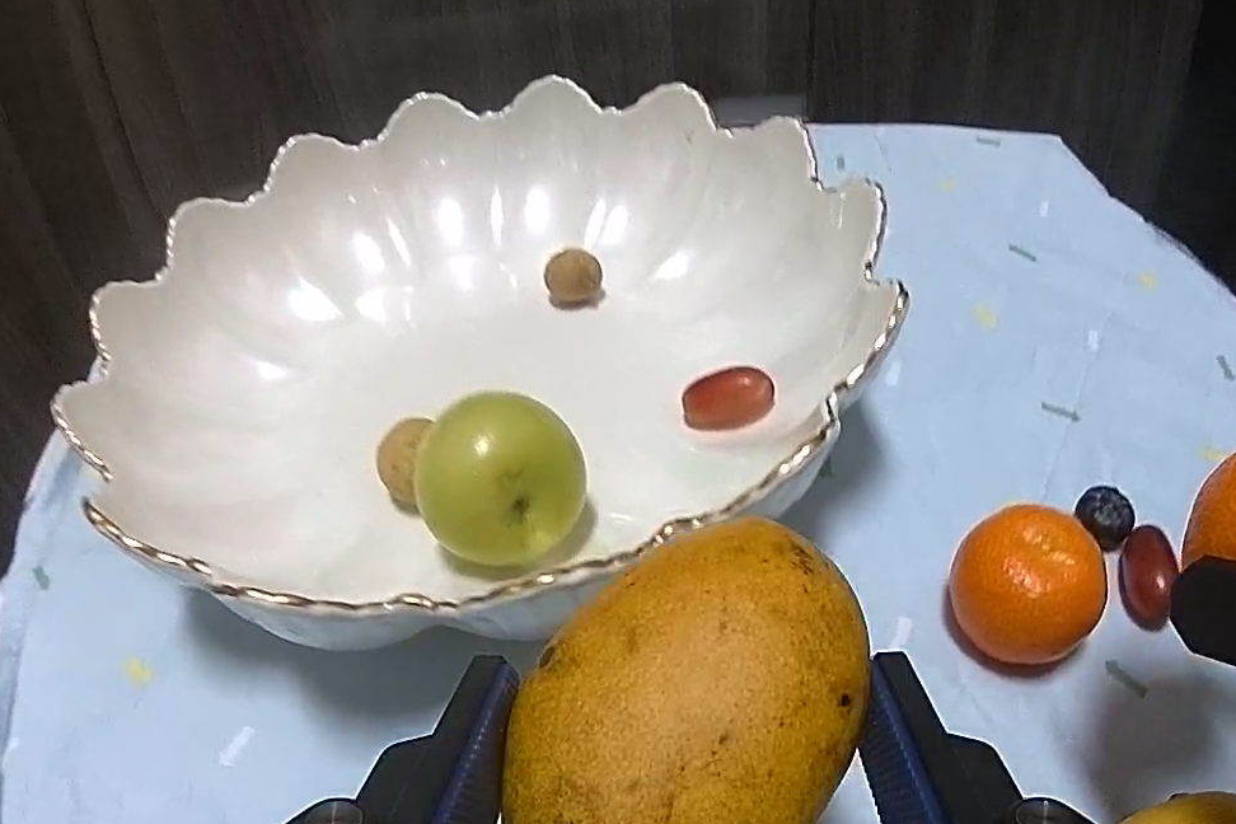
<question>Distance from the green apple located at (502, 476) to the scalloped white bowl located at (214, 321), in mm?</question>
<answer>171 millimetres.</answer>
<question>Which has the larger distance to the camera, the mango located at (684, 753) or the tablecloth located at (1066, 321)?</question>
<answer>The tablecloth.</answer>
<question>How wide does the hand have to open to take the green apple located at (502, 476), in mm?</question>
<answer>47 millimetres.</answer>
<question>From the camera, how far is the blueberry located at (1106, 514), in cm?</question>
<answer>22.4 centimetres.</answer>
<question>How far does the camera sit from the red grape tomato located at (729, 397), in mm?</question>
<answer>251 millimetres.</answer>
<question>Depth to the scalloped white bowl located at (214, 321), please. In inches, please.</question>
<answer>10.6 inches.</answer>
